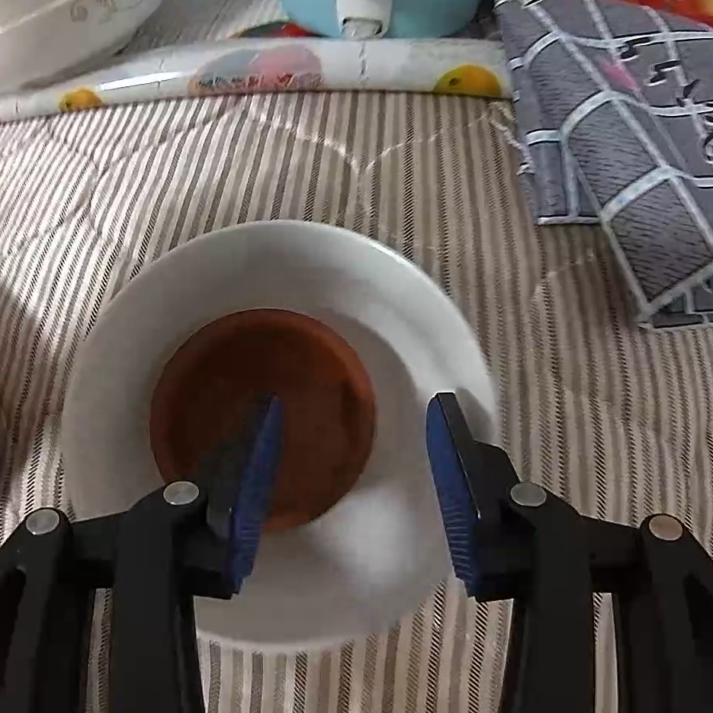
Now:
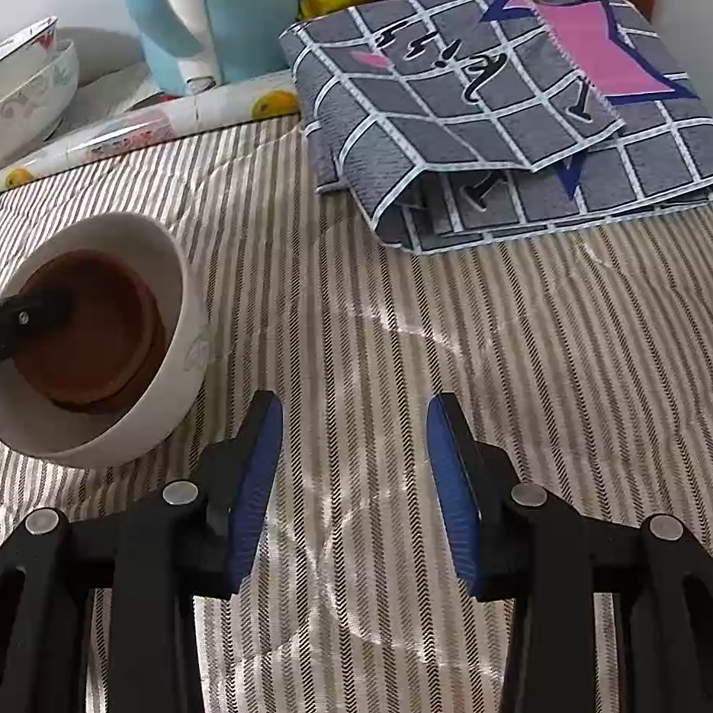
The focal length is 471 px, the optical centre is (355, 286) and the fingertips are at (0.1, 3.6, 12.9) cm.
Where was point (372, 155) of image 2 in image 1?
[663, 223]
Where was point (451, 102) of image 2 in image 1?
[694, 156]
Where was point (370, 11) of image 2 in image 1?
[609, 9]
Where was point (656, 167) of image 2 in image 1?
out of view
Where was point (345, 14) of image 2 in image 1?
[578, 1]
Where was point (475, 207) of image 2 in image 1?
[703, 287]
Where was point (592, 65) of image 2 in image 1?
out of view
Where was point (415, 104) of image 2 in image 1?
[672, 152]
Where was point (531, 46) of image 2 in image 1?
out of view
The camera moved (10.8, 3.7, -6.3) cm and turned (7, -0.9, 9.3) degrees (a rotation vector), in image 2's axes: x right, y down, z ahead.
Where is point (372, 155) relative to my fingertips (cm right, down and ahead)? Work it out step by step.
In image 1: (663, 223)
Lens distortion: too large to triangulate
Depth by eye ~ 21.5 cm
Right of the camera ~ 0.8 cm
Down from the camera ~ -6.2 cm
From the fingertips = (right, down, depth) - fingertips = (0.8, -6.2, 21.5) - (0.1, 3.6, 12.9) = (0.7, -9.8, 8.6) cm
Would closing now pinch that exact spot? no
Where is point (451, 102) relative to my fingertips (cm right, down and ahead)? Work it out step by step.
In image 1: (694, 156)
Lens distortion: too large to triangulate
Depth by eye ~ 25.5 cm
Right of the camera ~ 5.6 cm
Down from the camera ~ -10.7 cm
From the fingertips = (right, down, depth) - fingertips = (5.6, -10.7, 25.5) - (0.1, 3.6, 12.9) = (5.5, -14.3, 12.6) cm
Would closing now pinch that exact spot? no
